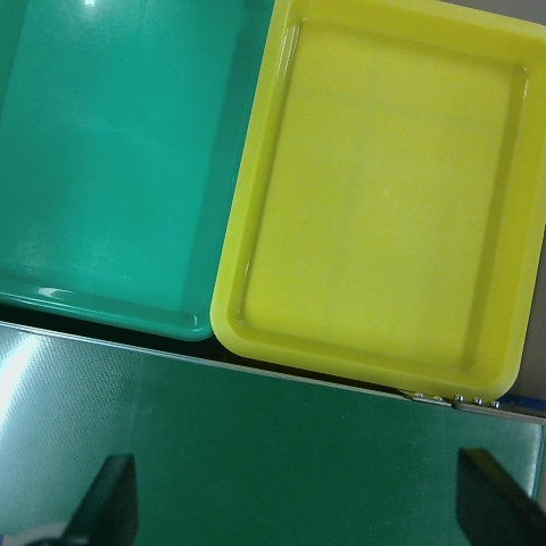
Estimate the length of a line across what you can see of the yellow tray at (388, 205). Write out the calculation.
Real size ≈ 25.9 cm
Edge pixels: (243, 159), (544, 223)
Size in pixels = sqrt((544 - 243)^2 + (223 - 159)^2) = 308 px
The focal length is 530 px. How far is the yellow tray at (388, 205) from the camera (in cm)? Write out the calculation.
Depth = focal length * real size / size in pixels = 530 * 25.9 / 308 = 44.6 cm
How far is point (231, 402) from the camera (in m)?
0.395
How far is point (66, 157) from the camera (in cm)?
46.5
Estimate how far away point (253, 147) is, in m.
0.443
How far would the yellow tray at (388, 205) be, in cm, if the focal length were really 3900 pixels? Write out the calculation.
Depth = focal length * real size / size in pixels = 3900 * 25.9 / 308 = 328.0 cm
